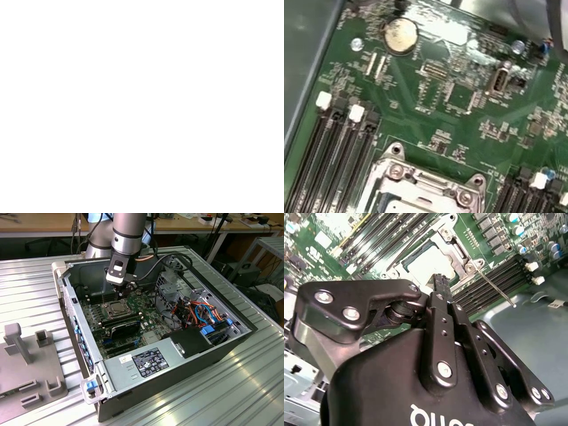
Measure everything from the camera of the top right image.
Operator: i wonder if the coin battery at (399, 35) is wider than 0.4 inches
Reply YES or NO.
Robot: YES
Operator: Estimate the distance from the camera to the green motherboard at (469, 96). [inches] Reply in plain English.
Robot: Seen from the camera, the green motherboard at (469, 96) lies at a depth of 8.3 inches.
Operator: Let me know the depth of the cpu cover at (430, 177). [inches] Reply in plain English.
Robot: The cpu cover at (430, 177) sits 8.1 inches from the camera.
Operator: What distance is the coin battery at (399, 35) from the camera at, in inches? Reply in plain English.
Robot: The depth of the coin battery at (399, 35) is 8.0 inches.
